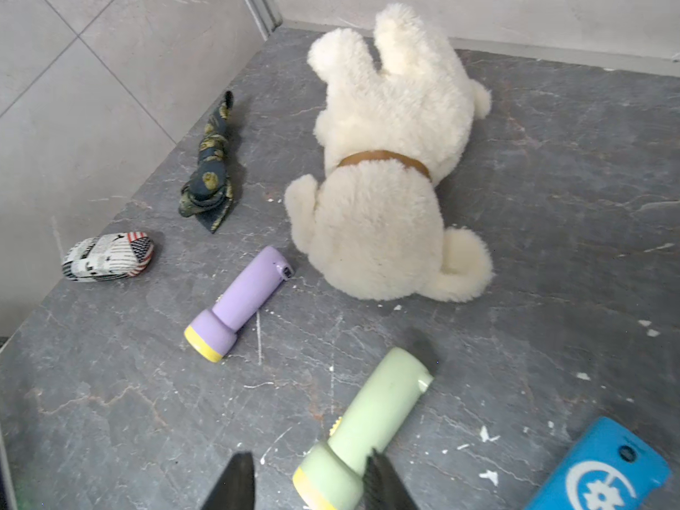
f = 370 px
How far ahead, along the approach direction, is the cream plush dog located at x=387, y=184 from the gripper fingers? In cm, please. Answer: Approx. 21.2 centimeters
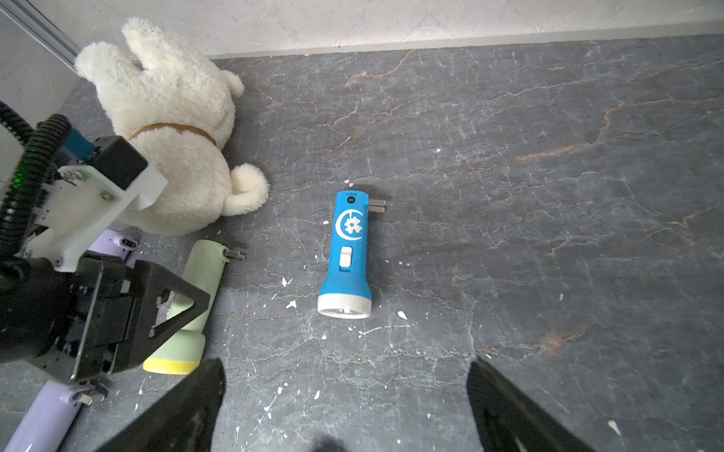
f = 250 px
How far ahead, along the approach direction, is the plush toy located at x=176, y=129 from the gripper fingers? In cm, please. Answer: Approx. 22.9 centimeters
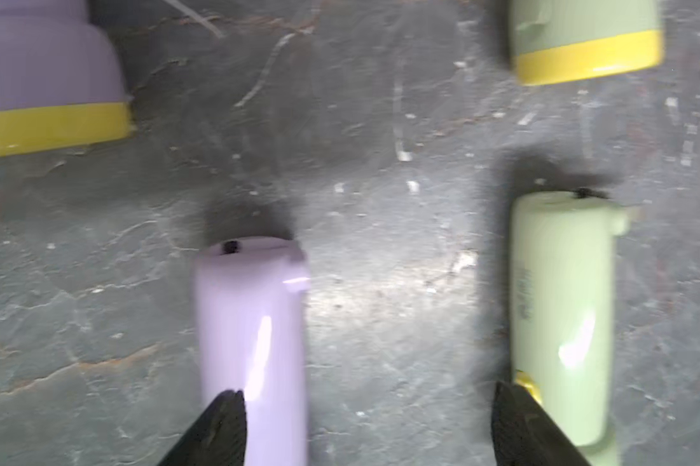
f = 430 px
How far ahead, along the approach direction, is the lilac flashlight located at x=253, y=372 from the gripper fingers? In cm, please. Answer: Approx. 3.8 centimeters
